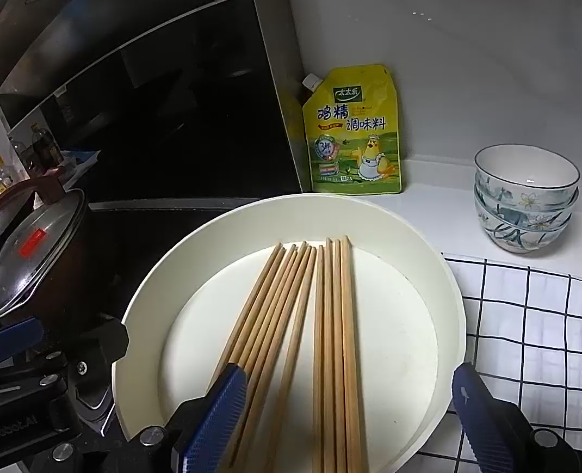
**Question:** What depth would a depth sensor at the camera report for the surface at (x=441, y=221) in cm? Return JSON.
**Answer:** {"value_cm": 38.3}

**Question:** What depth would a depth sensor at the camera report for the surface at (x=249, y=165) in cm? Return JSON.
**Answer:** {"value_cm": 45.2}

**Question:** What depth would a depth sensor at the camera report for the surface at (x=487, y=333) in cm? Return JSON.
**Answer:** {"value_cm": 25.7}

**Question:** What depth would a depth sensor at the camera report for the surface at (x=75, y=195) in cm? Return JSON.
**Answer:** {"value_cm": 34.2}

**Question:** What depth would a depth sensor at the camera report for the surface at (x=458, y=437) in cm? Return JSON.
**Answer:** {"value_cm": 20.0}

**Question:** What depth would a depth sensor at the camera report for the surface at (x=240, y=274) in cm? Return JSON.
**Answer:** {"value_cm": 36.0}

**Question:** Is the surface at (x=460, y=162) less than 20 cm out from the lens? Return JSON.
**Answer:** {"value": false}

